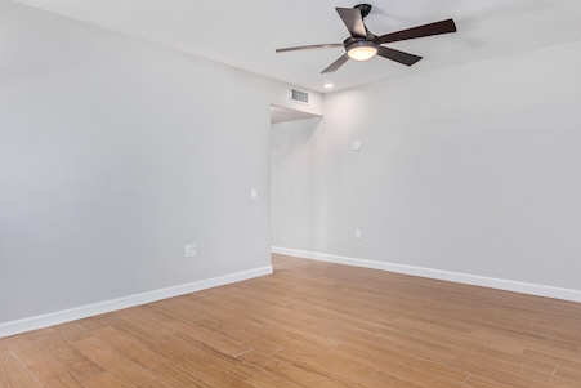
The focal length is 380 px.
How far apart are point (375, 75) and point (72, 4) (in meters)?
3.31

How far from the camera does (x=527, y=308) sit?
3471 millimetres

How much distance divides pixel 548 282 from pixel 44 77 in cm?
492

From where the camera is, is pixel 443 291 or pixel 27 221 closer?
pixel 27 221

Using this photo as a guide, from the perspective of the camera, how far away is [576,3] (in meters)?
2.83

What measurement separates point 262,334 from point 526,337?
76.1 inches

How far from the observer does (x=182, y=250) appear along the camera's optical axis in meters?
3.85

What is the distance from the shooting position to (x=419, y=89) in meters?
4.66

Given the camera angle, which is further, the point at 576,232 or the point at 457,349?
the point at 576,232

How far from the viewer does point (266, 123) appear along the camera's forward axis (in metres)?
4.65

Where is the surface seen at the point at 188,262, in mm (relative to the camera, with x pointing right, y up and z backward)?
(-1052, -700, -3914)

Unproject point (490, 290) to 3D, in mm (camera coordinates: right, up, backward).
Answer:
(2110, -1017, -4065)

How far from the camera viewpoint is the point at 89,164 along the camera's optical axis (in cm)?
316

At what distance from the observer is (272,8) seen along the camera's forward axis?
2.87 metres

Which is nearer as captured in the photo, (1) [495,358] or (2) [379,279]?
(1) [495,358]

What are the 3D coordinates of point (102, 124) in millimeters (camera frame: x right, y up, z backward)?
(-1631, 606, -3242)

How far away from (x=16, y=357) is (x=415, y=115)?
450cm

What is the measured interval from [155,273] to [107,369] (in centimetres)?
141

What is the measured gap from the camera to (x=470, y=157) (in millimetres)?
4319

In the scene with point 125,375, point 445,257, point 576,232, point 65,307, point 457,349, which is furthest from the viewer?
point 445,257

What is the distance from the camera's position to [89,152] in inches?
124

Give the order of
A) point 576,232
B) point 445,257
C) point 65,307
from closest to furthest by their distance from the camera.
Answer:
point 65,307 < point 576,232 < point 445,257

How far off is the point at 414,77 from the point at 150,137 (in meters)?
3.22
